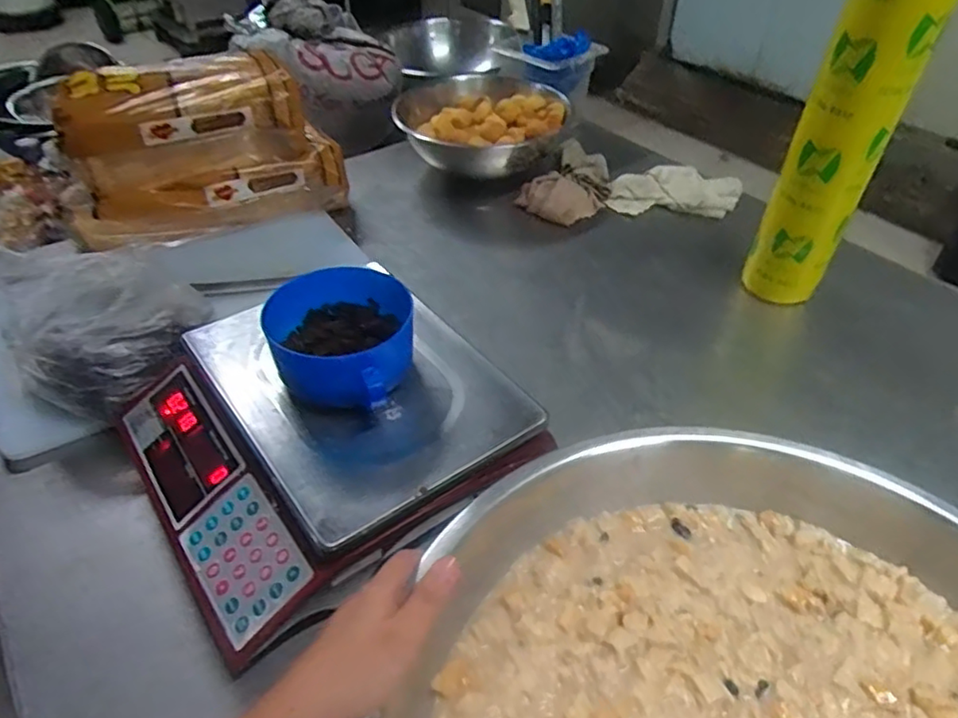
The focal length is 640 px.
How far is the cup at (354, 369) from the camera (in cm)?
56.2
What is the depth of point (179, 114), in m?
0.78
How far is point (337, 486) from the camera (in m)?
0.54
